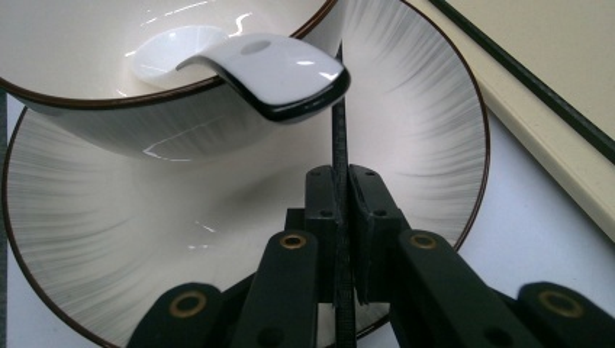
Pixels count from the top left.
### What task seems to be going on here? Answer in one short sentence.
The gripper seems to be picking up or placing a thin dark stick among the tableware.

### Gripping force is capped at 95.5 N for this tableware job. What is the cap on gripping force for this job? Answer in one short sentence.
The gripping force is capped at 95.5 N.

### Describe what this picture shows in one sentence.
A black gripper holds a thin dark stick over a pale, dark-rimmed dish, next to a bowl with a white spoon resting in it.

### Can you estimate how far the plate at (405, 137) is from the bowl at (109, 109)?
0.112 meters

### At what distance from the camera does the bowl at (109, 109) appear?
0.071 meters

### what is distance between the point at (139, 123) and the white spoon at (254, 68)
0.039 meters

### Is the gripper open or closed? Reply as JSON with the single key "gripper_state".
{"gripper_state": "closed"}

